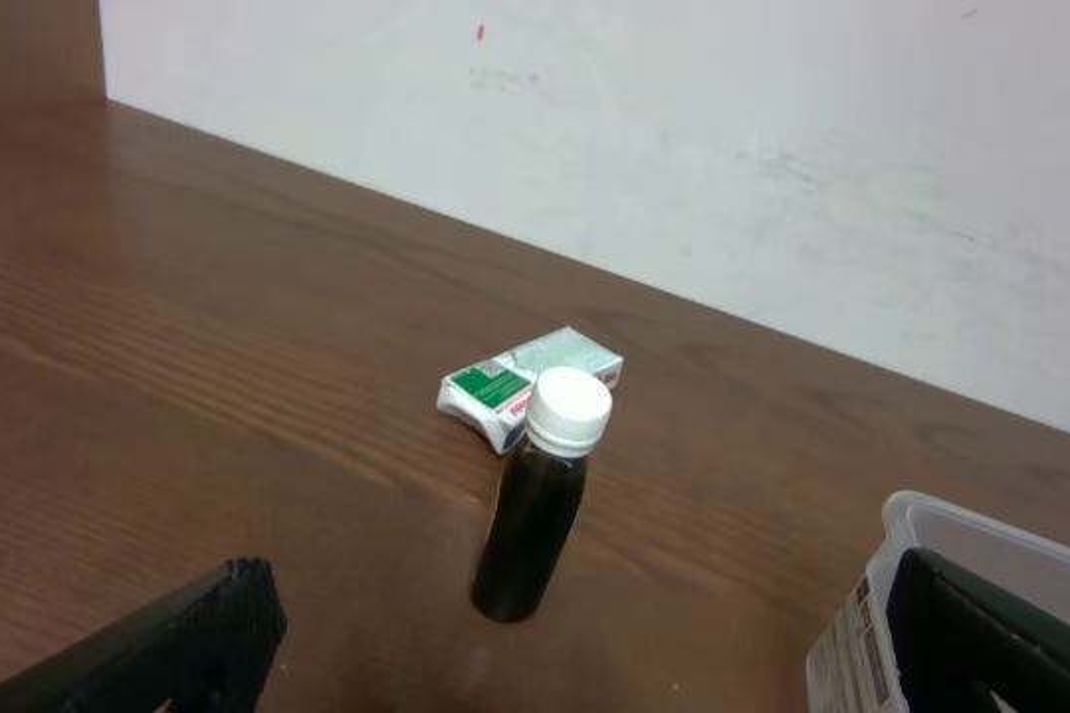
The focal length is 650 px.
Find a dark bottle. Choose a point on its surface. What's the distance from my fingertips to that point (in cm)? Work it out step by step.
Where the fingertips would meet: pixel (563, 585), depth ≈ 9.5 cm
Dark bottle: pixel (571, 403), depth ≈ 23.2 cm
Forward = object depth - fingertip depth = 23.2 - 9.5 = 13.7 cm
Right of the fingertips ≈ 0.2 cm
Down from the fingertips ≈ -1.8 cm
Total distance = √(forward² + right² + down²) = √(13.7² + 0.2² + (-1.8)²) = 13.8 cm
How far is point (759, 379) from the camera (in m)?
0.528
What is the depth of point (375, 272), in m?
0.499
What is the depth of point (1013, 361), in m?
0.591
